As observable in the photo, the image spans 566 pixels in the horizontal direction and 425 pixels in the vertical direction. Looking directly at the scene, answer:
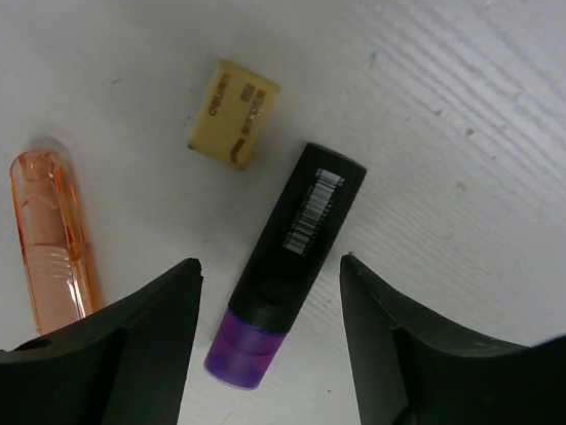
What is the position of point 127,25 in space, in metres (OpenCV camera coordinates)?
(-0.054, -0.066, 0.141)

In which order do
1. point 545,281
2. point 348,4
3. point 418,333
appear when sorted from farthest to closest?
point 545,281 → point 348,4 → point 418,333

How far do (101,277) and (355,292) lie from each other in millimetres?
116

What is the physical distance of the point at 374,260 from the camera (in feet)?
0.534

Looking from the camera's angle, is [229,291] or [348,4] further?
[229,291]

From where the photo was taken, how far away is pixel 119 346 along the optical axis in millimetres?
76

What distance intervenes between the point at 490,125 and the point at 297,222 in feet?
0.251

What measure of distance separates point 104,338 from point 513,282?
152 millimetres

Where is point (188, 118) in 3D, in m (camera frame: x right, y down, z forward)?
(-0.035, -0.035, 0.150)

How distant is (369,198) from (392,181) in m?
0.011

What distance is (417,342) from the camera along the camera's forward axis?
70mm

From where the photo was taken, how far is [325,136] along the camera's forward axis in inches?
5.85

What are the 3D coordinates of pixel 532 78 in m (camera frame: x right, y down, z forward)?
(0.085, -0.046, 0.137)

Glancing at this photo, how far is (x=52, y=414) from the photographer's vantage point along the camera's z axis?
0.057 m

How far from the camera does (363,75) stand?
0.141 meters

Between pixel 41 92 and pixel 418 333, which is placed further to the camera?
pixel 41 92

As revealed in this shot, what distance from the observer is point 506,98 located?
0.457ft

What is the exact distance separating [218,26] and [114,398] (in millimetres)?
118

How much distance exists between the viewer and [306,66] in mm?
141

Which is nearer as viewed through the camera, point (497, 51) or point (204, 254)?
point (497, 51)

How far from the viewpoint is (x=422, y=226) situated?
15.7 cm

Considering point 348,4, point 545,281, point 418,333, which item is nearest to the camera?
point 418,333
